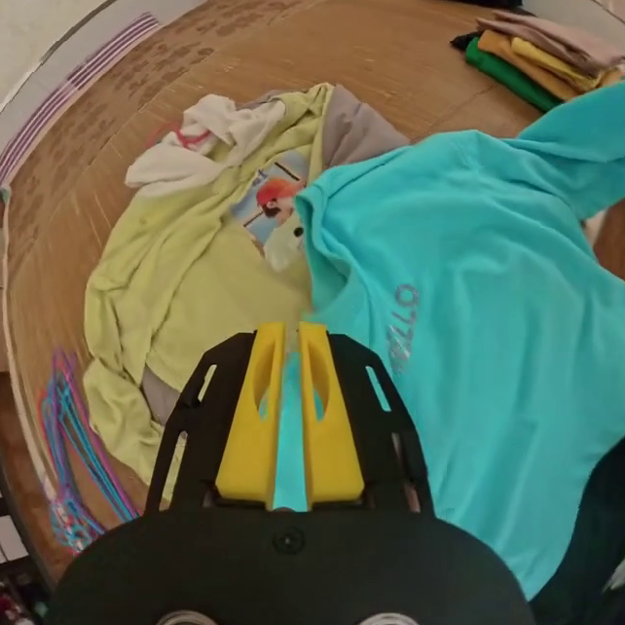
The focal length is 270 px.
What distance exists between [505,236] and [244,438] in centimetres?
33.7

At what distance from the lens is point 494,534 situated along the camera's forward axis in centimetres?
19.2

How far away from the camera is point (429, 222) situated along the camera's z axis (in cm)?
28.8

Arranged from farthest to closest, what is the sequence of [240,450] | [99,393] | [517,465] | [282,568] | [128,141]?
[128,141] → [99,393] → [517,465] → [240,450] → [282,568]

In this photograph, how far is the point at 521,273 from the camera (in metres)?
0.258

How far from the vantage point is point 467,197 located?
273 millimetres

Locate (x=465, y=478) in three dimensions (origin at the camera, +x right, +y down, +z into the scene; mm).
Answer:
(158, 163, 218)

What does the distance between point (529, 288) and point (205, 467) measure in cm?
34.0

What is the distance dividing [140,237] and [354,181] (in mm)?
362

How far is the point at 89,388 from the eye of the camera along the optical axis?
341 mm

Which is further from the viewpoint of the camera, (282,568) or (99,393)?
(99,393)

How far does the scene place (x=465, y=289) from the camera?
0.891 feet

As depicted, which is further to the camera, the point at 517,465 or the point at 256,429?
the point at 517,465

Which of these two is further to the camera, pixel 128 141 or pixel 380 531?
pixel 128 141

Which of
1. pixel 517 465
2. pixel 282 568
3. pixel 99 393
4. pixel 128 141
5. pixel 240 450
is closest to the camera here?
pixel 282 568

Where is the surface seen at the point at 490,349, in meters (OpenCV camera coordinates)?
(0.190, 0.036, 0.256)

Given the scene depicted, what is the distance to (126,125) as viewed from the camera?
0.601 meters

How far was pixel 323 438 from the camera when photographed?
2.86 inches

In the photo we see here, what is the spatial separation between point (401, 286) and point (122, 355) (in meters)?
0.429

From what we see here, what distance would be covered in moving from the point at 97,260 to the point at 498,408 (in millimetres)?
725

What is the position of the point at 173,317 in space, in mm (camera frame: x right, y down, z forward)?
(-200, 6, 362)

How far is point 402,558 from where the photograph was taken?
1.56 inches

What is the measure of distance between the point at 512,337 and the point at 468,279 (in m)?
0.080
